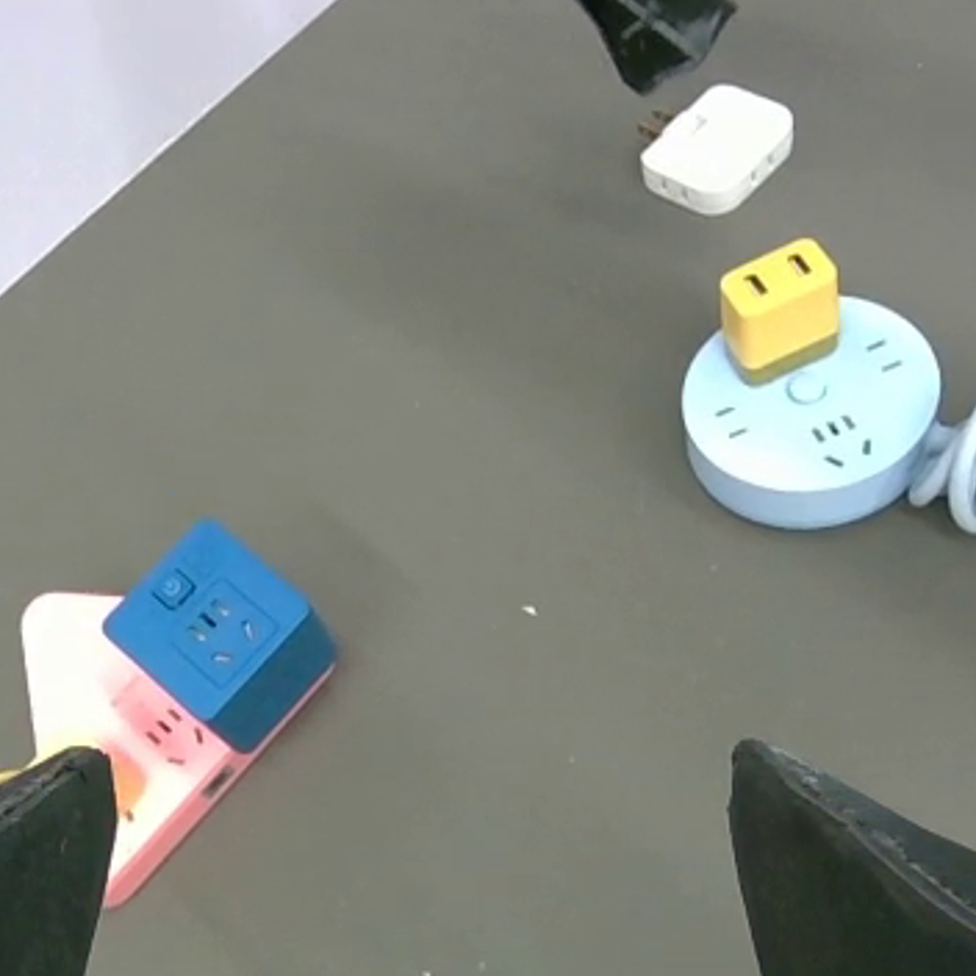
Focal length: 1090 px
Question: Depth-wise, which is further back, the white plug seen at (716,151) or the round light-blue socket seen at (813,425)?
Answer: The white plug

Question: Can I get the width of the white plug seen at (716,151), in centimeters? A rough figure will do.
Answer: About 7 cm

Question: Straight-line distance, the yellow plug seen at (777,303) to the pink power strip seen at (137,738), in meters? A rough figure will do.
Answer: About 0.31 m

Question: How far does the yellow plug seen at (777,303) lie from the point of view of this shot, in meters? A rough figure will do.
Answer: About 0.41 m

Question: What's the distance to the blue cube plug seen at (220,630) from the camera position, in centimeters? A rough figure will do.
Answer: About 40 cm

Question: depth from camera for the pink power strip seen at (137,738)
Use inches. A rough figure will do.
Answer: About 18 in

